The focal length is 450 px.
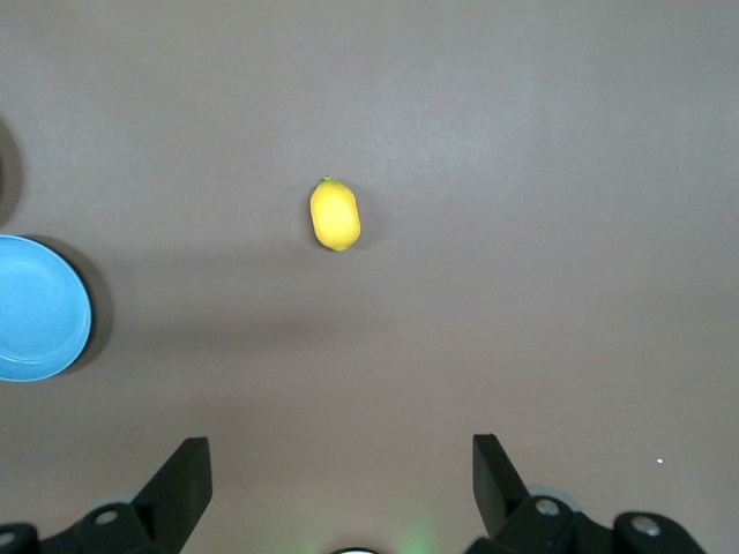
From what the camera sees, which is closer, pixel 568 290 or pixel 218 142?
pixel 218 142

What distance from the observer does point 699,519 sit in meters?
0.701

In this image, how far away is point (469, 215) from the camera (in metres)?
0.592

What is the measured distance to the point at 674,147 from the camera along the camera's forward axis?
1.904 ft

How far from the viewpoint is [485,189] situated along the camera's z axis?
586 millimetres

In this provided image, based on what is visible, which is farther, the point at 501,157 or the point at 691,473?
the point at 691,473

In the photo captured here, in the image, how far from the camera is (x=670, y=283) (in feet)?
2.032

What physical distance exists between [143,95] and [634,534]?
25.02 inches

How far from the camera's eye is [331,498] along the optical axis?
26.60 inches

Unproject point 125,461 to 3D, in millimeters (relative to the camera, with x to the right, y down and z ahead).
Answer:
(-365, 269, 654)

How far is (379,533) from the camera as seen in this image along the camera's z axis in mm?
691

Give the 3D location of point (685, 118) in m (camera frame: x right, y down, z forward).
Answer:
(0.405, -0.208, 0.573)

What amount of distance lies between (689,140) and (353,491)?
0.678m

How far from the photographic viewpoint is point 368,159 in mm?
574

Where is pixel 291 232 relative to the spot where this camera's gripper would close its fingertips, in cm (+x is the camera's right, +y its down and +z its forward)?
(-9.6, -12.1, 42.7)

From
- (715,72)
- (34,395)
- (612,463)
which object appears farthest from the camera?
(612,463)

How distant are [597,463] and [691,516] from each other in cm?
18.7

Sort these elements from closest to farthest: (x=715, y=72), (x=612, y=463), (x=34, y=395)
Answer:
1. (x=715, y=72)
2. (x=34, y=395)
3. (x=612, y=463)

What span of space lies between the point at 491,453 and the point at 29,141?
0.671 meters

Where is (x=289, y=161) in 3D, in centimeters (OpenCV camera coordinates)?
(-10.6, -15.1, 57.2)

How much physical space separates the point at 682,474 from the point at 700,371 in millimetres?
172

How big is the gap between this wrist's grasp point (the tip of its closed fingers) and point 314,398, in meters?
0.495

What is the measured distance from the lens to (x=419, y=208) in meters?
0.589

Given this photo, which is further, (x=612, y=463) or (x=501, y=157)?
(x=612, y=463)

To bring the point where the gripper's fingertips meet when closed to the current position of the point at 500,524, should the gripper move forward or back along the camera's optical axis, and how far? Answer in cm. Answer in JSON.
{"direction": "back", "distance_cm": 4.7}

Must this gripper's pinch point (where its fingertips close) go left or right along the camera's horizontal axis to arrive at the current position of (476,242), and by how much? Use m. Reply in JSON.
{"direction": "right", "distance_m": 0.150}

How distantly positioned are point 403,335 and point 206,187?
328 millimetres
